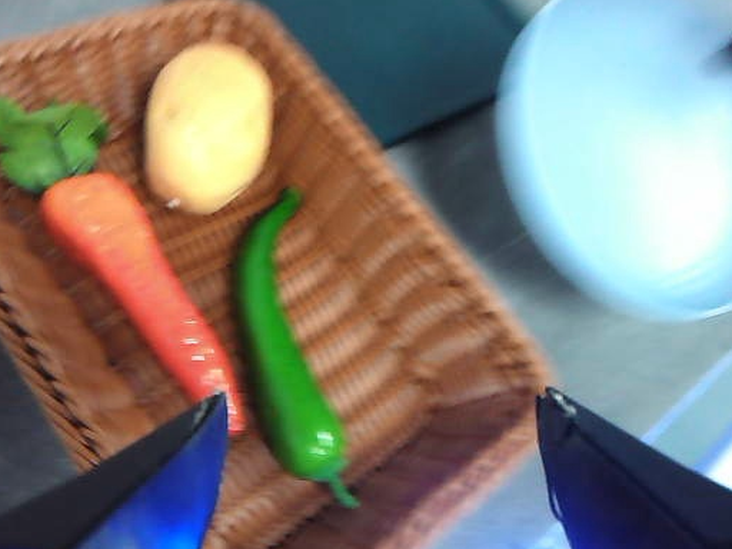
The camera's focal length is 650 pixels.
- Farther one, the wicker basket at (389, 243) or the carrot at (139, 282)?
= wicker basket
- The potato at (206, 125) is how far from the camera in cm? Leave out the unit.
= 31.3
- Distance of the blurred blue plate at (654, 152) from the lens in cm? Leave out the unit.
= 38.4
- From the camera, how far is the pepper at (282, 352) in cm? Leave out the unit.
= 30.0
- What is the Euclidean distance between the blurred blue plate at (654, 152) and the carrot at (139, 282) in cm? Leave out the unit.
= 29.7
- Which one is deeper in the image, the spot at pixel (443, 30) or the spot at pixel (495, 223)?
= spot at pixel (443, 30)
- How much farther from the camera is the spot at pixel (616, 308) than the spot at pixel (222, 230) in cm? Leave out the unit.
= 6.5
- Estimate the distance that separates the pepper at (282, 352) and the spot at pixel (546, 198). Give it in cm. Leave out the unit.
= 15.5
